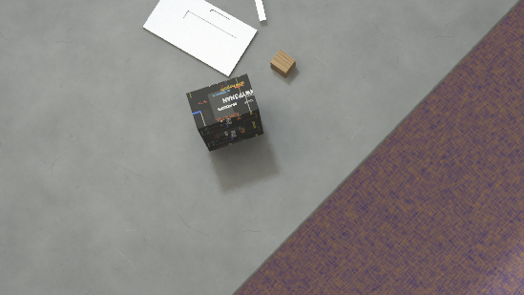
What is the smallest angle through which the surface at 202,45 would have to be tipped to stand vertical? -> 90°.
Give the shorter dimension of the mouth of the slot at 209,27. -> 1.3 cm.
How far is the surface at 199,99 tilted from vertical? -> 90°.
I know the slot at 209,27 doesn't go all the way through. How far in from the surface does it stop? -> 0.4 cm.
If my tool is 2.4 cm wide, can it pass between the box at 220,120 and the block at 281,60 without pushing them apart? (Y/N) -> Y.
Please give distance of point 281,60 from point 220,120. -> 17.0 cm.
